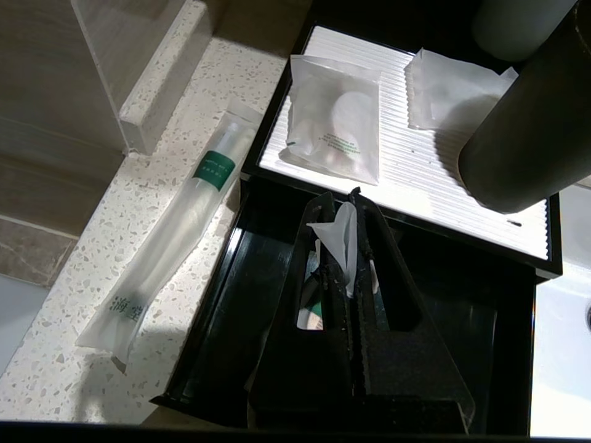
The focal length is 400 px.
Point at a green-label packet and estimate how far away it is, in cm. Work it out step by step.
Pixel: (174, 237)
Edge pixels: (103, 349), (255, 112)
Apparent size = sqrt((255 - 103)^2 + (349 - 112)^2) = 282 px
Physical size ≈ 21.2 cm
Depth = focal length * physical size / apparent size = 400 * 21.2 / 282 = 30.1 cm
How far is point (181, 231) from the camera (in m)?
0.276
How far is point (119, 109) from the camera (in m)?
0.275
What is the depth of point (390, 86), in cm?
30.2
